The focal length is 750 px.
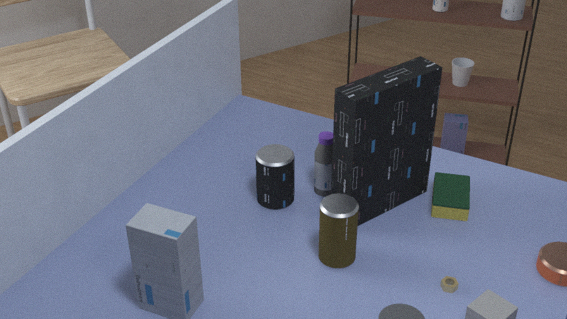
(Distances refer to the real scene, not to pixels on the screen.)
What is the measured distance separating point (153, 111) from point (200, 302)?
456 millimetres

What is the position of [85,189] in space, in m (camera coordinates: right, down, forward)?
(-0.368, 0.056, 1.393)

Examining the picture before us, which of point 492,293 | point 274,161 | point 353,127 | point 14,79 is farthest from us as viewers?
point 14,79

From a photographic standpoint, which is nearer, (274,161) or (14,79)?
(274,161)

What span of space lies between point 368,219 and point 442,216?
0.140m

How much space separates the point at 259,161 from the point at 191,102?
318mm

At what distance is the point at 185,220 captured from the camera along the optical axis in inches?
44.95

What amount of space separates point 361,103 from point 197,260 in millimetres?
373

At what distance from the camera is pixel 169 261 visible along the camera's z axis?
1137mm

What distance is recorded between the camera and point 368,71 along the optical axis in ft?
9.368

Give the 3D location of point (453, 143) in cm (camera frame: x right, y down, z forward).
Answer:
(65.5, -6.0, 288.1)

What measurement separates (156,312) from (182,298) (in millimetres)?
75

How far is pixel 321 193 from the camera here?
148.2 cm

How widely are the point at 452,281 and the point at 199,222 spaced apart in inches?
18.87

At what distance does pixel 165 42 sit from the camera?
59.22 inches

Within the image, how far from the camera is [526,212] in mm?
1436

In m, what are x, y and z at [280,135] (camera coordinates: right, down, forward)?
(-0.006, -0.055, 1.673)

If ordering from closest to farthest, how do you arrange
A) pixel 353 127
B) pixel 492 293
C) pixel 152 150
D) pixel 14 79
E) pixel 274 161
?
pixel 492 293, pixel 353 127, pixel 274 161, pixel 152 150, pixel 14 79

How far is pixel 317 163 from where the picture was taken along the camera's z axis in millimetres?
1448

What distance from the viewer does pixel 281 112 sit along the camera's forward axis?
175.2 centimetres

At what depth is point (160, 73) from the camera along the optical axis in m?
1.507

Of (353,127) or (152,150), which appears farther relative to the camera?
(152,150)

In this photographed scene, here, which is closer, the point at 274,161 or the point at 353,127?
the point at 353,127
